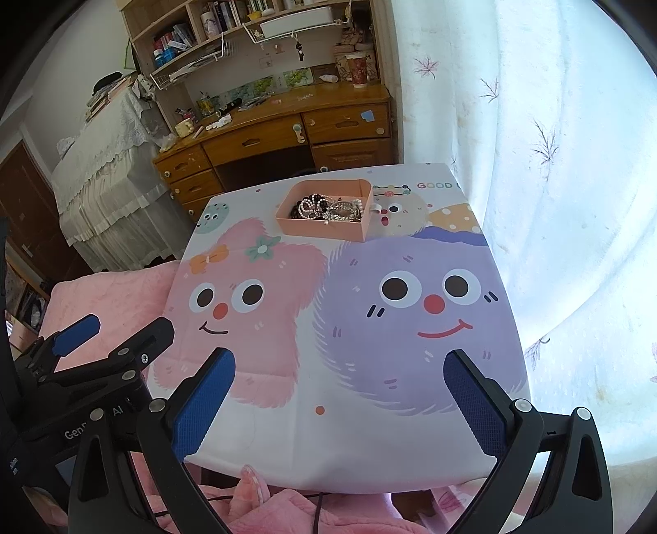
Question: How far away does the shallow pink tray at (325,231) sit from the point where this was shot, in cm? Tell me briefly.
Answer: 46.7 centimeters.

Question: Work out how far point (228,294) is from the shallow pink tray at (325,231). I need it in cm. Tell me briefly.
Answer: About 22.0 centimeters, straight-line.

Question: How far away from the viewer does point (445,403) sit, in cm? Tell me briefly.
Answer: Estimated at 29.1 centimeters.

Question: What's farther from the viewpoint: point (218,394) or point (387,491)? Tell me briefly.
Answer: Point (387,491).

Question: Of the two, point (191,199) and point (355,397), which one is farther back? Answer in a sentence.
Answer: It would be point (191,199).

